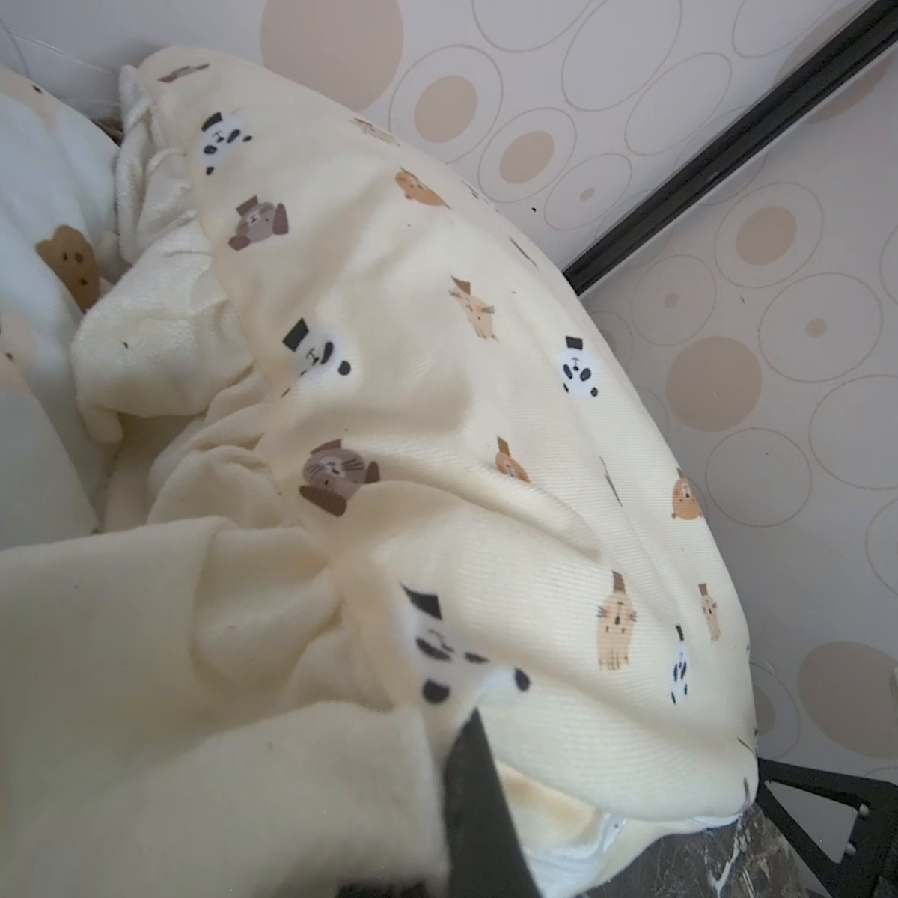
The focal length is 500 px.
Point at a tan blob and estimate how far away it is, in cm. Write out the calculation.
Pixel: (330, 45)
Endpoints: (261, 55), (400, 55)
Apparent span = 400 − 261 = 139 px
Physical span ≈ 10.2 cm
Distance = focal length × physical span / apparent span = 500 × 10.2 / 139 = 36.7 cm
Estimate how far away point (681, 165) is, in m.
0.59
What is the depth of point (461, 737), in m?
0.08
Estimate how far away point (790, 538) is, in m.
0.54
